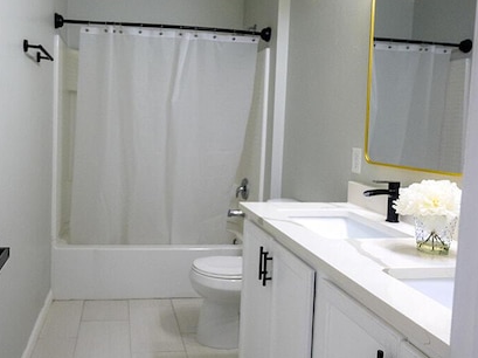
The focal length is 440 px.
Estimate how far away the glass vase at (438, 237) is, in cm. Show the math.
Opposite edges: (414, 235), (456, 235)
Real size ≈ 12.1 cm
Apparent size = 456 - 414 = 42 px
Distance = focal length × real size / apparent size = 440 × 12.1 / 42 = 126.8 cm
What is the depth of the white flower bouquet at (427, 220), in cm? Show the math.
Opposite edges: (427, 179), (428, 251)
Real size ≈ 20.3 cm
Apparent size = √((428 - 427)² + (251 - 179)²) = 72 px
Distance = focal length × real size / apparent size = 440 × 20.3 / 72 = 124.1 cm
